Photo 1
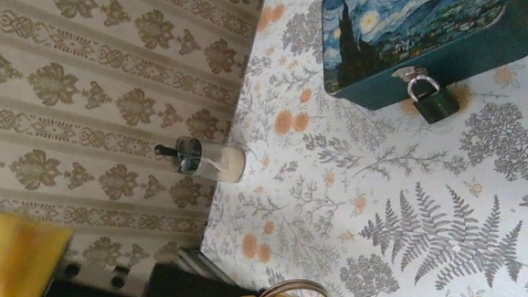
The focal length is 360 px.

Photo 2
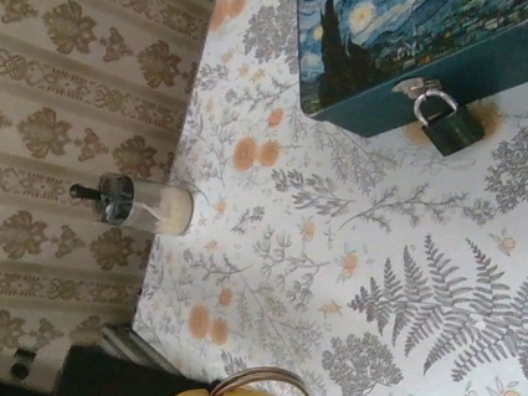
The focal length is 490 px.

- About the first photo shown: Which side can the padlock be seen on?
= right
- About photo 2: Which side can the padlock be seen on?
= right
